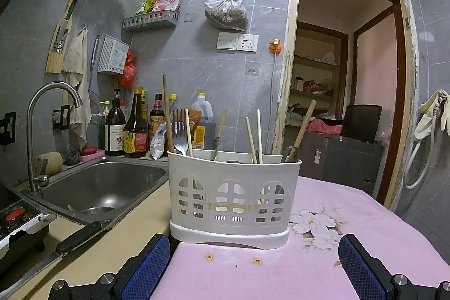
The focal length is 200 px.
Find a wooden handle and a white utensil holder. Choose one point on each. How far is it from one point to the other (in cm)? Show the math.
Wooden handle: at (169, 144), depth ~ 26.3 cm
White utensil holder: at (221, 202), depth ~ 25.7 cm
Offset across the image ~ 10.9 cm
Depth offset = 26.3 - 25.7 = 0.6 cm
Total distance = sqrt(offset across the image**2 + depth offset**2) = sqrt(10.9**2 + 0.6**2) = 10.9 cm
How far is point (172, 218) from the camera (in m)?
0.285
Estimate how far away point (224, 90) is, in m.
0.780
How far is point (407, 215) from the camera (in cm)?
89.7
